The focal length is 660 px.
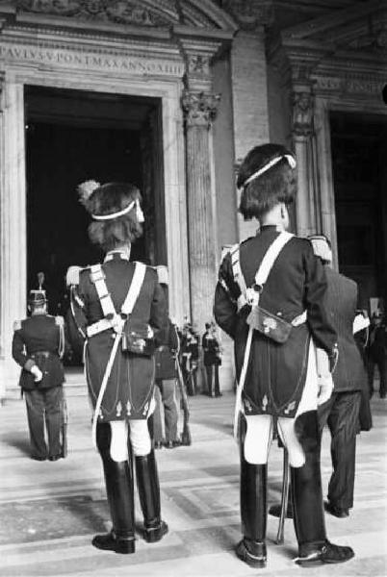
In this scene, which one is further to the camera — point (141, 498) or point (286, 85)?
point (286, 85)

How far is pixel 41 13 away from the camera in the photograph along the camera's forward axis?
1491cm

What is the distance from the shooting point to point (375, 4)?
57.7 ft

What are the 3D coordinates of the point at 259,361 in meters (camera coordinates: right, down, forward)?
(0.36, 0.39, 3.58)

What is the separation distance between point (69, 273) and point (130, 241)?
17.4 inches

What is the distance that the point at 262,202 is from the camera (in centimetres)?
363

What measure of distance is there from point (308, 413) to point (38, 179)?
21809mm

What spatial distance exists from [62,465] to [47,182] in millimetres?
18681

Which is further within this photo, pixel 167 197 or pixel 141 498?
pixel 167 197

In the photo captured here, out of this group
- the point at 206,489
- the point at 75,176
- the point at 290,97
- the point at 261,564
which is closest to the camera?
the point at 261,564

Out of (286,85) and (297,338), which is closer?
(297,338)

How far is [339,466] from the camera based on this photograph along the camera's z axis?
474cm

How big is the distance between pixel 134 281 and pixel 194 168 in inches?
484

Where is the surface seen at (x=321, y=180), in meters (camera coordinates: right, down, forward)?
(3.30, -2.81, 17.14)

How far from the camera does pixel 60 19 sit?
1491cm

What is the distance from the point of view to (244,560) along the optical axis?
357cm

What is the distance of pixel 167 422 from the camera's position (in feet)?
25.3

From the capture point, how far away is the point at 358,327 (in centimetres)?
527

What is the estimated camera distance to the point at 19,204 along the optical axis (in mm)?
14555

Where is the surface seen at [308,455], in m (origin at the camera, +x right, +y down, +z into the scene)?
(0.61, 0.89, 3.52)

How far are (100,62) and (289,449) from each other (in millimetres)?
13882

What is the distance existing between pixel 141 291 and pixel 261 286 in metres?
0.82

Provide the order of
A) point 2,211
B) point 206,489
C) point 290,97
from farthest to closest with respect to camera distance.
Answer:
point 290,97
point 2,211
point 206,489
